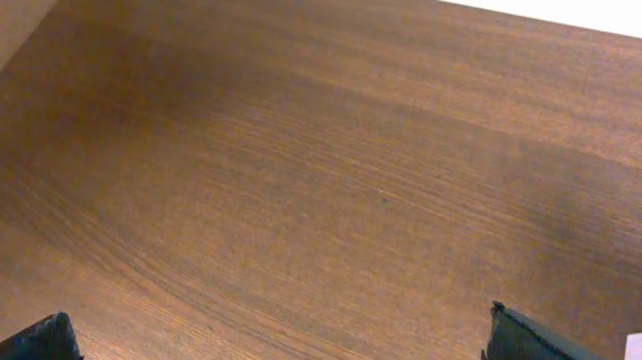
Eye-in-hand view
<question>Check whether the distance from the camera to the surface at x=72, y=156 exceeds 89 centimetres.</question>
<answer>No.</answer>
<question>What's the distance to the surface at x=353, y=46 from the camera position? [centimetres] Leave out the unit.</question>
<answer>49</answer>
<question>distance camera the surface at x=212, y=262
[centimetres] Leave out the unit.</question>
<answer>40</answer>
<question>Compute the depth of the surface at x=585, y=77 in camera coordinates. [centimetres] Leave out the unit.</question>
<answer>45</answer>
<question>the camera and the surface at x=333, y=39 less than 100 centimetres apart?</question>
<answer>Yes.</answer>
